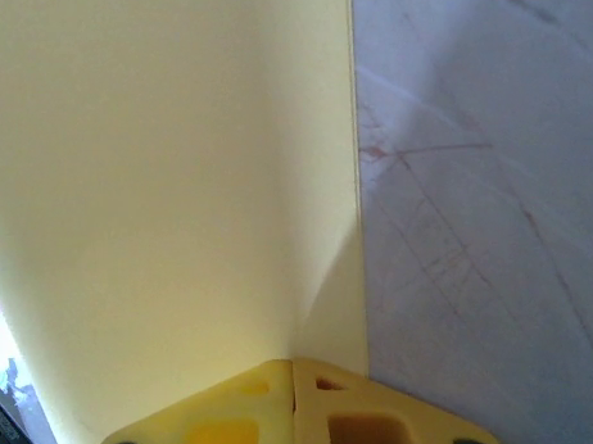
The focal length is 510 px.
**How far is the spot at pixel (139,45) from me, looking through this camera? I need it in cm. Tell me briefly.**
From the viewpoint of this photo, the spot at pixel (139,45) is 7.5 cm away.

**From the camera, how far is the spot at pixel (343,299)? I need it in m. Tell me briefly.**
From where the picture was taken, the spot at pixel (343,299) is about 0.077 m away.

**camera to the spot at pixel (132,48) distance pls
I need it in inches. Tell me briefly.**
The estimated depth of the spot at pixel (132,48) from the camera is 3.0 in.

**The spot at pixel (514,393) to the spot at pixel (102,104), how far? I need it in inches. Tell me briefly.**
Straight-line distance, the spot at pixel (514,393) to the spot at pixel (102,104): 3.0 in.

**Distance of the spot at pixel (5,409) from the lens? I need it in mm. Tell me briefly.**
Measured from the camera, the spot at pixel (5,409) is 424 mm away.

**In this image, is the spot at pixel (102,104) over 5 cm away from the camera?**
yes

